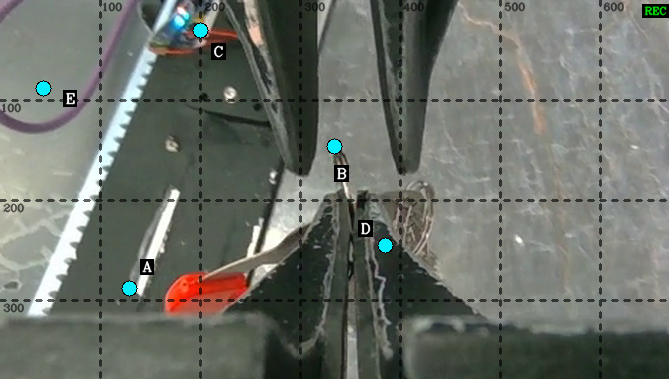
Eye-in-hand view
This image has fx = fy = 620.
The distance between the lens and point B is 42.7cm.
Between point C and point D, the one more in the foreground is point D.
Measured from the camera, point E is 45.9cm away.
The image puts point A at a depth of 40.0cm.
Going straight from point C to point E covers 12.3cm.
